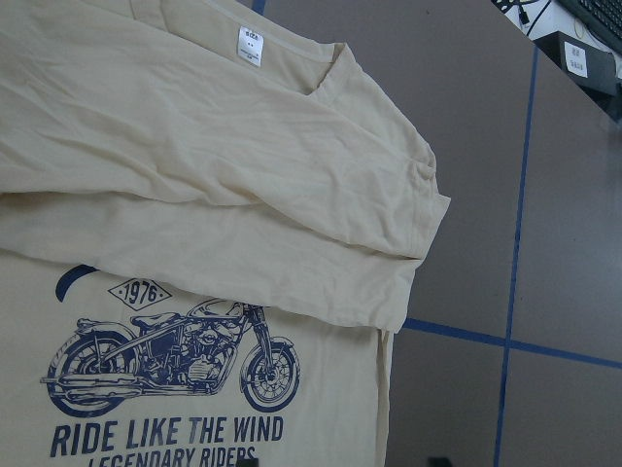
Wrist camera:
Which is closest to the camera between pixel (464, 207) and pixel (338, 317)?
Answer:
Pixel (338, 317), it seems.
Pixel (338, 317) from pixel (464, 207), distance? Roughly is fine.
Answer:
Roughly 23 cm.
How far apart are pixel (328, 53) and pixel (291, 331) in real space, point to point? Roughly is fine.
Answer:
That's roughly 24 cm.
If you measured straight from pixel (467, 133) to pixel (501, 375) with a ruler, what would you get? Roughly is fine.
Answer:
28 cm or so.
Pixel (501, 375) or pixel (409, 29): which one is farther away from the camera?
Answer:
Pixel (501, 375) is deeper.
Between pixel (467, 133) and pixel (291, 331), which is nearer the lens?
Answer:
Pixel (291, 331) is nearer.
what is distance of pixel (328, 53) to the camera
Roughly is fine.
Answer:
About 39 cm.
